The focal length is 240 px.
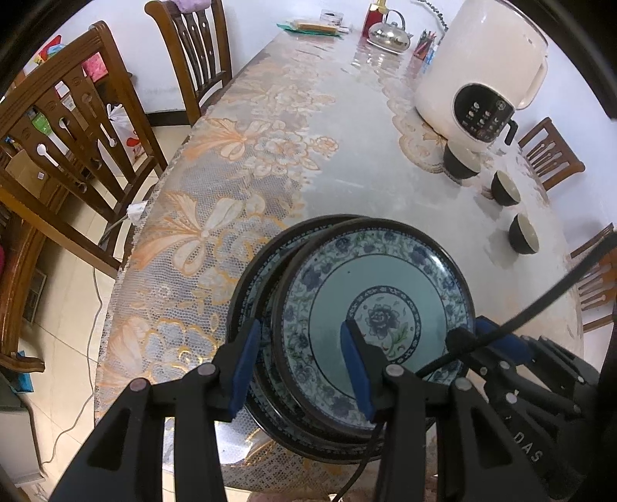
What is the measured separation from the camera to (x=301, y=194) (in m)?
0.201

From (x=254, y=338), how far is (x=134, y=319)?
0.109 metres

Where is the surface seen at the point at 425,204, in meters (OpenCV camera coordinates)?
(0.136, -0.063, 0.220)

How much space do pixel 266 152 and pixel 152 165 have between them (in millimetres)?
490

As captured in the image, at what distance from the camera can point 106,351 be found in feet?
0.417

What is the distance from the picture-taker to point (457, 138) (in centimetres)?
27.1

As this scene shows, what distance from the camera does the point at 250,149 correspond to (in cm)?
21.7

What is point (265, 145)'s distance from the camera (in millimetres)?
222

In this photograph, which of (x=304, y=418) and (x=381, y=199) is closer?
(x=304, y=418)

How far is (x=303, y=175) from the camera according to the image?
211mm

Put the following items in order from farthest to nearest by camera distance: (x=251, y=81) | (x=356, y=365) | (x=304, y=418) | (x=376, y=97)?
1. (x=376, y=97)
2. (x=251, y=81)
3. (x=304, y=418)
4. (x=356, y=365)

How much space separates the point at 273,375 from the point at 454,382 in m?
0.091

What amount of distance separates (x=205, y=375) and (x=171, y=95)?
5.378 ft

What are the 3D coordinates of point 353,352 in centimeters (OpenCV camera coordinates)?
(2.3, 3.7, 9.3)

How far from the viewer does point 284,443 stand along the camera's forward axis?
0.350 ft

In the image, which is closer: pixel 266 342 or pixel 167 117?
pixel 266 342

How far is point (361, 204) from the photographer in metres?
0.206
